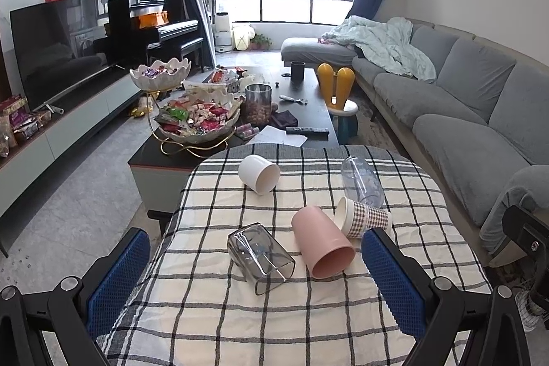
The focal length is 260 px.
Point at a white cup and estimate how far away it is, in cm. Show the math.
Pixel: (259, 173)
Opposite edges: (240, 161), (276, 185)
Size in the image = √((276 - 240)² + (185 - 161)²) = 43 px
Real size ≈ 8.6 cm
Distance from the camera = focal length × real size / size in the image = 260 × 8.6 / 43 = 52.0 cm
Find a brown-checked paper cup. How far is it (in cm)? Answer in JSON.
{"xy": [363, 217], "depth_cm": 38.1}
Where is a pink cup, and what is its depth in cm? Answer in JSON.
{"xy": [322, 247], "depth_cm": 32.9}
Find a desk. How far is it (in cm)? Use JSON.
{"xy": [300, 354], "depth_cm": 25.3}
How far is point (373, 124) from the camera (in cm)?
186.0
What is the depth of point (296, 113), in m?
1.06
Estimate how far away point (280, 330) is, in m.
0.28
